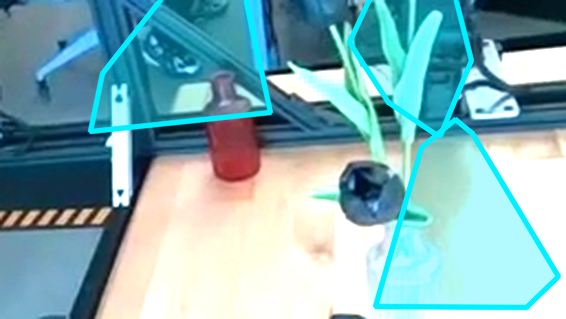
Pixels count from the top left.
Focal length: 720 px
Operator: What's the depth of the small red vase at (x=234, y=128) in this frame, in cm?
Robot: The camera is 86.1cm from the small red vase at (x=234, y=128).
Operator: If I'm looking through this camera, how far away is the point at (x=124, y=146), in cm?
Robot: 88.5cm.
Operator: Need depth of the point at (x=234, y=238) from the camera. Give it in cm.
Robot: The point at (x=234, y=238) sits about 79.9cm away.
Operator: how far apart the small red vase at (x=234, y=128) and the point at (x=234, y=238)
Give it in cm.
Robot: Approximately 13.9cm.
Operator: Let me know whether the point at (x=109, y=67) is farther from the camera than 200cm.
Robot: no
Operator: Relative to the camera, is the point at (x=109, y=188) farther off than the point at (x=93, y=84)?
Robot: no
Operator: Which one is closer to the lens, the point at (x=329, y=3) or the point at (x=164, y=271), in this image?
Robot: The point at (x=329, y=3) is closest.
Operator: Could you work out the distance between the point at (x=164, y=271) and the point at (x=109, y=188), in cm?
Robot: roughly 20.7cm
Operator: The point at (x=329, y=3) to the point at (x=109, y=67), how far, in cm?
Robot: Around 45.7cm.
